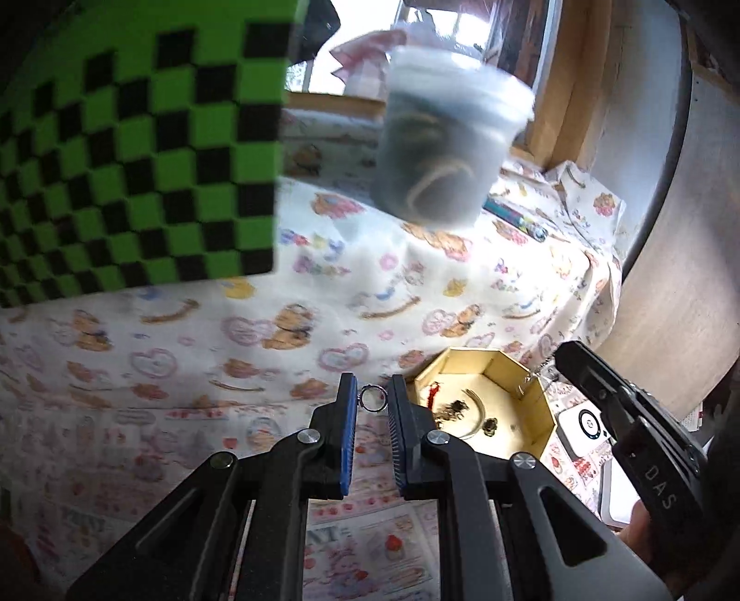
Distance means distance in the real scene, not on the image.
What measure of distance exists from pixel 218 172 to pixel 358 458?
198 millimetres

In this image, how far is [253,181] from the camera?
0.078 meters

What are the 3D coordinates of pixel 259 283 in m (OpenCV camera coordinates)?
(-0.053, -0.012, 0.131)

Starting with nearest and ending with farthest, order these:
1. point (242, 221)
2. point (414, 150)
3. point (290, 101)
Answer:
point (242, 221), point (414, 150), point (290, 101)

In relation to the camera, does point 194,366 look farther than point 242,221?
Yes

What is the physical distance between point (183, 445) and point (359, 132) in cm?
27.8

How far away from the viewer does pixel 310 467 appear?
7.1 cm

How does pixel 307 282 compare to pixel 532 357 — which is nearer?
pixel 307 282

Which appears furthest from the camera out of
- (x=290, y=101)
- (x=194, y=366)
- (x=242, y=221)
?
(x=290, y=101)

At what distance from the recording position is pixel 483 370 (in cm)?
26.1

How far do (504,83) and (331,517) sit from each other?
279mm

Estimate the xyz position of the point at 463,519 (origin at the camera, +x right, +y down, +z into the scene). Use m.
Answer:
(0.021, 0.046, 0.047)

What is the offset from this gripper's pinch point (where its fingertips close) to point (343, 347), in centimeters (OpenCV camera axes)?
(-1.6, -0.9, 5.8)

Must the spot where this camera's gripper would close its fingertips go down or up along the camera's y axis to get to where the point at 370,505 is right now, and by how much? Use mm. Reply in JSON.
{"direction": "down", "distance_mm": 102}

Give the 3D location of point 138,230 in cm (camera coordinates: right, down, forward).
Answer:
(-8.0, -2.7, 7.2)

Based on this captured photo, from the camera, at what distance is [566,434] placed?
0.221 m

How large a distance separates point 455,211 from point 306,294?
0.101 meters

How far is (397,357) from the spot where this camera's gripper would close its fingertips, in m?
0.091

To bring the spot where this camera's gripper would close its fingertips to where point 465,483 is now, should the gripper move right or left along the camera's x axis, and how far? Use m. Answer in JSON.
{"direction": "right", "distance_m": 0.025}

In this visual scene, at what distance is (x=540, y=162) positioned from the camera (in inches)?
11.91

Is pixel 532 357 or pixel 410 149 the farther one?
pixel 532 357

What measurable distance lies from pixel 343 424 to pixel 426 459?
29 mm

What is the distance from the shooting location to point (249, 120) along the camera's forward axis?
0.063 m

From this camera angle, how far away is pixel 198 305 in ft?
0.414

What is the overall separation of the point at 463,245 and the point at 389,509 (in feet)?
0.600

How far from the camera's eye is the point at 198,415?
183 millimetres

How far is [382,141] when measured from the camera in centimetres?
15.3
